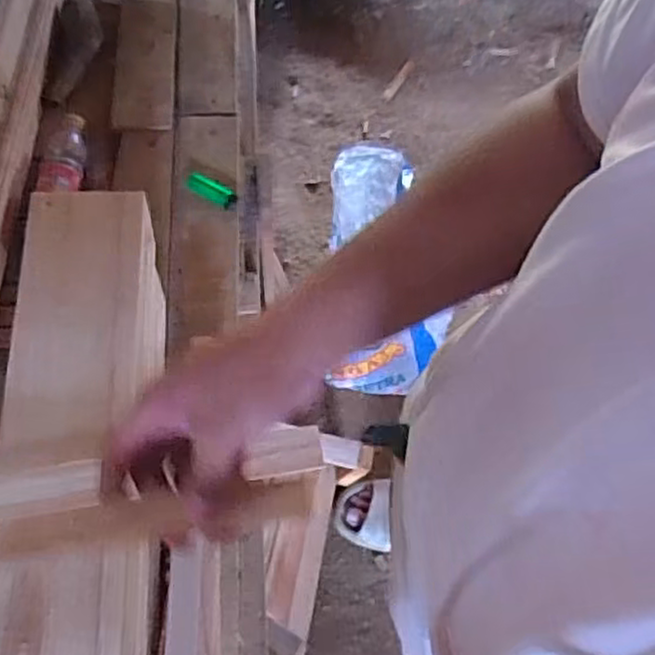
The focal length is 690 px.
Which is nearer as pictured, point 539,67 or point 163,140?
point 163,140

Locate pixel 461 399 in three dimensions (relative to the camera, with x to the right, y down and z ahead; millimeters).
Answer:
(75, 39, 409)

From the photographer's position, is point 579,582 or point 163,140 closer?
point 579,582

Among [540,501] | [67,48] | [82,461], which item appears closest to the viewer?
[540,501]

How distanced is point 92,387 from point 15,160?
0.433 metres

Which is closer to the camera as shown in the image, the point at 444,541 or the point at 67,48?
the point at 444,541

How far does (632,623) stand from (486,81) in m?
1.653

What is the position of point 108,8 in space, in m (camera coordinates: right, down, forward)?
(-0.328, -0.478, 0.965)

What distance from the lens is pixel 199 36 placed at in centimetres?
96.1

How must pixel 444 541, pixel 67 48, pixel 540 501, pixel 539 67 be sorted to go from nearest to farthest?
pixel 540 501 → pixel 444 541 → pixel 67 48 → pixel 539 67

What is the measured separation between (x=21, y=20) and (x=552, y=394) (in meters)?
0.874

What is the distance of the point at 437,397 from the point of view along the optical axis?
18.07 inches

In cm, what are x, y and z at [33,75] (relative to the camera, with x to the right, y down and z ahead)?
(-40.5, -34.6, 88.8)

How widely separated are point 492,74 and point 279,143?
578 millimetres

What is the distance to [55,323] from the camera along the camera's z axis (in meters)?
0.610

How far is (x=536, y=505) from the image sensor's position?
12.37 inches

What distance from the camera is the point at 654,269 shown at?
0.261 meters

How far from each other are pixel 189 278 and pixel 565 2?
4.496ft

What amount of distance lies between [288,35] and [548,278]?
4.939 ft

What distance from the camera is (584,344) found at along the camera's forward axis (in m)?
0.295

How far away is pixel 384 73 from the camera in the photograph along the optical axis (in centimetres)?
170.8

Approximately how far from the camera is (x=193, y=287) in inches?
33.76

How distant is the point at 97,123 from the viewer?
2.929 ft
